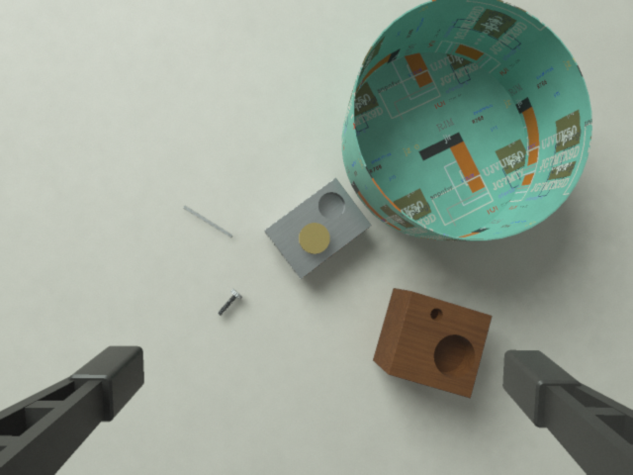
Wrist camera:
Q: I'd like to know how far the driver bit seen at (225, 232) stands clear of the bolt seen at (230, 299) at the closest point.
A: 0.047 m
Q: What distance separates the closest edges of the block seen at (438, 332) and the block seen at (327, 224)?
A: 0.062 m
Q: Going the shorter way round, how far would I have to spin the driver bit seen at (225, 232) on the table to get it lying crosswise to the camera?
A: 32 degrees
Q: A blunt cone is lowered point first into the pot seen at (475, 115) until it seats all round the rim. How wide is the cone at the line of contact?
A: 0.196 m
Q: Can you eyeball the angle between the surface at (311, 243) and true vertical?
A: 90 degrees
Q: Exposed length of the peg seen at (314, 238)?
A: 0.007 m
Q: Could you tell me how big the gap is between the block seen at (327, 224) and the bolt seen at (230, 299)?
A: 0.051 m
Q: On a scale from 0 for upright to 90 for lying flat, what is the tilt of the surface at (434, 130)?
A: 90 degrees
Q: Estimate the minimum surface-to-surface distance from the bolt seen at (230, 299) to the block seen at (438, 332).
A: 0.135 m
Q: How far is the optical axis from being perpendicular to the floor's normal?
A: 83 degrees
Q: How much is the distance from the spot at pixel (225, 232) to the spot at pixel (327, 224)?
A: 0.096 m
